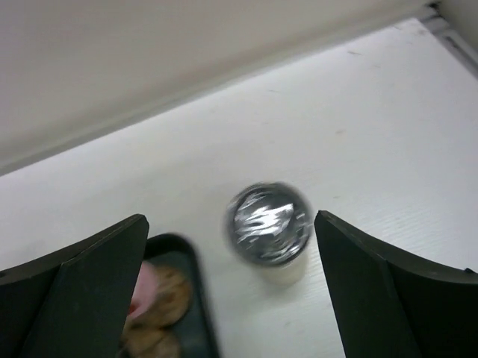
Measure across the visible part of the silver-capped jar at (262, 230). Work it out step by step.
Physical size ~ 5.8 cm
Edge pixels: (227, 225), (308, 237)
Apparent size = sqrt((308 - 227)**2 + (237 - 225)**2) = 82 px
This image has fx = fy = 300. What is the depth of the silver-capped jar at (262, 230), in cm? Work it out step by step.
Distance from the camera = focal length * physical size / apparent size = 300 * 5.8 / 82 = 21.2 cm
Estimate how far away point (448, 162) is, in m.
0.34
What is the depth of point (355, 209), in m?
0.33
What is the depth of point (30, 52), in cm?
34.1
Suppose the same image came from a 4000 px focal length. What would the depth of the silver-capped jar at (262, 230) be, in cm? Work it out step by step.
Distance from the camera = focal length * physical size / apparent size = 4000 * 5.8 / 82 = 282.9 cm
